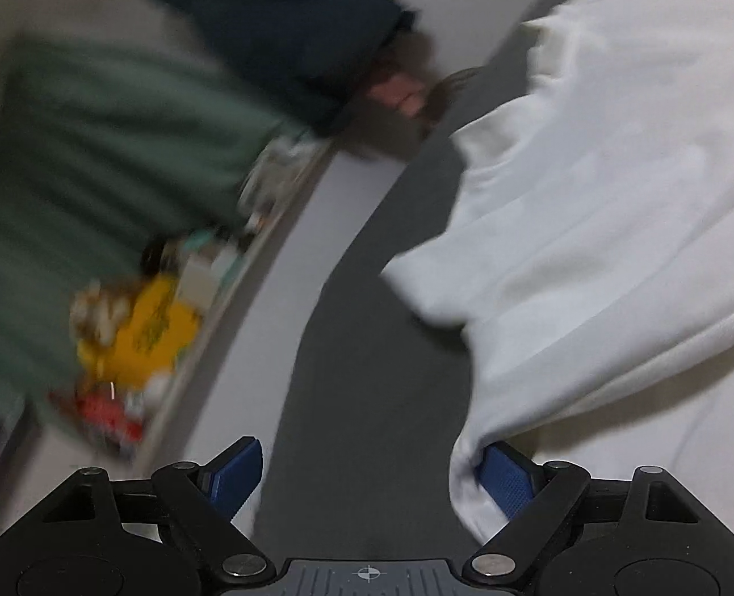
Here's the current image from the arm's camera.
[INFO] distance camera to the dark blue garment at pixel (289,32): 42.9 in
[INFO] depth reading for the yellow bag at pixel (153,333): 37.6 in
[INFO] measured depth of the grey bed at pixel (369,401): 14.0 in
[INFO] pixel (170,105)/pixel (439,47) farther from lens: Pixel (439,47)
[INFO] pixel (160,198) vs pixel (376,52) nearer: Pixel (376,52)
